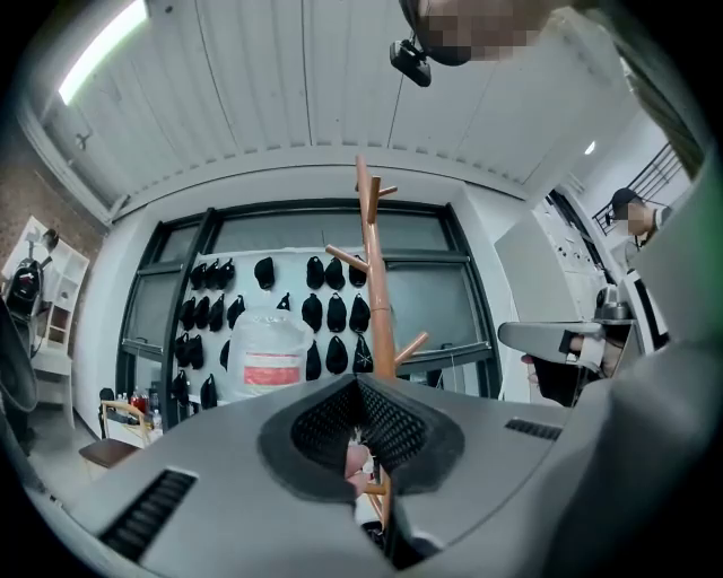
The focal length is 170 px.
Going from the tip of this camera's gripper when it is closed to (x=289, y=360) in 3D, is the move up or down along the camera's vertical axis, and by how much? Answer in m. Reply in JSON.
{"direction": "down", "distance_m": 0.183}

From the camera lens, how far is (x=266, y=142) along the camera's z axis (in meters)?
1.102

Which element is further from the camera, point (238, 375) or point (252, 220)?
point (252, 220)

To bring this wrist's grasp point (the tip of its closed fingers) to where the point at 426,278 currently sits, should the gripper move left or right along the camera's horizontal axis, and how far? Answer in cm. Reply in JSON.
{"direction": "right", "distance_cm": 53.8}

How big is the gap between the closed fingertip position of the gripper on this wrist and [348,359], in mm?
1033

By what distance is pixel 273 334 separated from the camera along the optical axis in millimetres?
511

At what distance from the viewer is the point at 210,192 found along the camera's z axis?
1.182 metres

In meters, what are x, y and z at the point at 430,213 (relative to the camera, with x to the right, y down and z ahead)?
(0.787, -0.819, 1.661)

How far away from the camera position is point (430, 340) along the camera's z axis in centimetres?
112.5

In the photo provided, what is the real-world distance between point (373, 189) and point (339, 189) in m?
1.341

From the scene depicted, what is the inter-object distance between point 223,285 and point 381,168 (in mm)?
1625

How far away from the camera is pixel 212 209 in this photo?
4.422 feet

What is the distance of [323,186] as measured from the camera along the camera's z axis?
136.9cm

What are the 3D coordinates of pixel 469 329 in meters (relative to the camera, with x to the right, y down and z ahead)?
(0.870, 0.310, 1.171)

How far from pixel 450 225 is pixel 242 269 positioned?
6.464 feet

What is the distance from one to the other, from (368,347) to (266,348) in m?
0.720

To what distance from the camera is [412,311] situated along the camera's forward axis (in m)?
1.195

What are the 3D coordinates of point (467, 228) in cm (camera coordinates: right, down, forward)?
(100.3, -56.2, 135.6)

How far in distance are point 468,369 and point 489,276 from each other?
0.780 metres

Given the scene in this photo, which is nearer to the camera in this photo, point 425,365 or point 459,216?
point 425,365

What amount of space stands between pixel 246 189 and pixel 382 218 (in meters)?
1.322

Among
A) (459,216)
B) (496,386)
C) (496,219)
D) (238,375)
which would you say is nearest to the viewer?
(238,375)

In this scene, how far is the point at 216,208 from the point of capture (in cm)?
136.9

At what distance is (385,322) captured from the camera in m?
0.267

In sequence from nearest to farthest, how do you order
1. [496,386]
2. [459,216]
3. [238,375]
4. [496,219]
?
1. [238,375]
2. [496,386]
3. [496,219]
4. [459,216]

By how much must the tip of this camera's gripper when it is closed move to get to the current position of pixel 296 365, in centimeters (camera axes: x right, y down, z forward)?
(-22.0, 20.9, 42.9)
